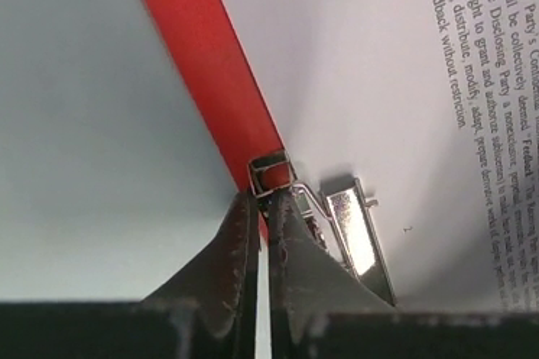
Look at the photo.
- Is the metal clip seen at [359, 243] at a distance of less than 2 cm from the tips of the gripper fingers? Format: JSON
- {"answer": false}
